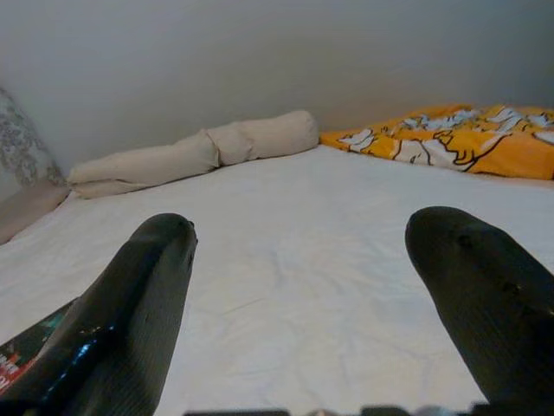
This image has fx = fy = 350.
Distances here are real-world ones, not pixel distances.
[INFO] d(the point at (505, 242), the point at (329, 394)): 28.4 centimetres
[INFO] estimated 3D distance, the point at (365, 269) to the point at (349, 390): 19.6 centimetres
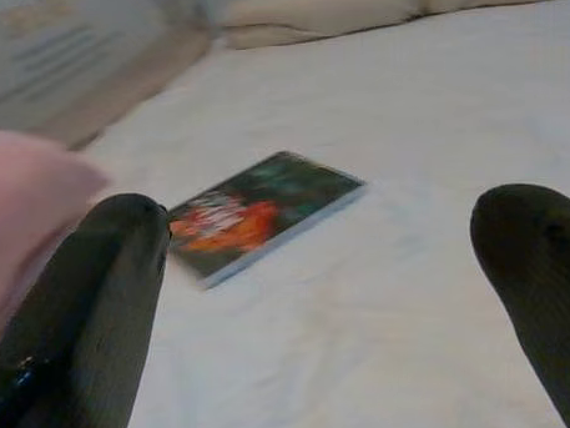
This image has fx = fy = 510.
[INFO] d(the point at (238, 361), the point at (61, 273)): 31.1 centimetres
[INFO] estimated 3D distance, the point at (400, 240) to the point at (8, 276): 34.4 centimetres
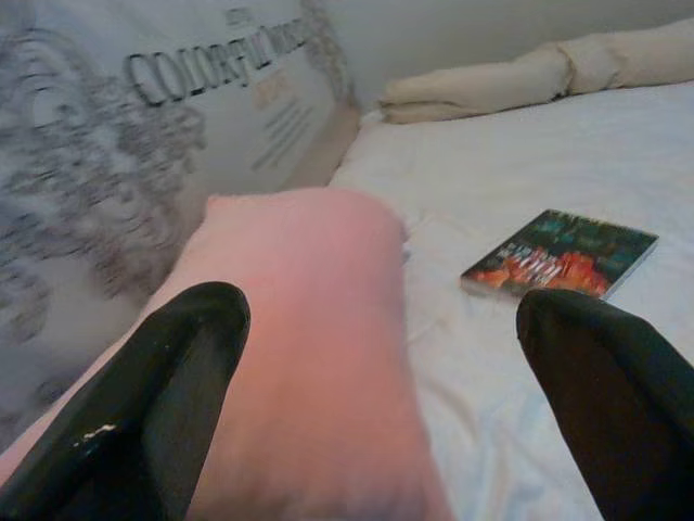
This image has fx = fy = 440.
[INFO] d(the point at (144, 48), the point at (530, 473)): 59.3 centimetres
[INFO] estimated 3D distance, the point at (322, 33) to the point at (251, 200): 95.8 centimetres
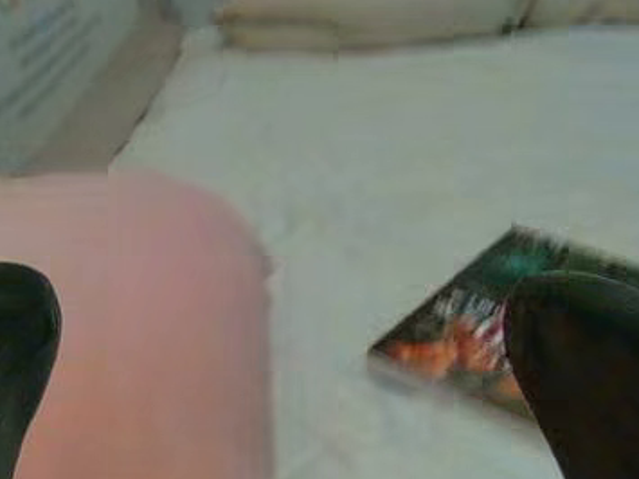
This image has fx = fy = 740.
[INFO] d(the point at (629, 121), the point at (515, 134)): 13.1 centimetres
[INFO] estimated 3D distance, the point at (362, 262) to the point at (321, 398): 17.5 centimetres
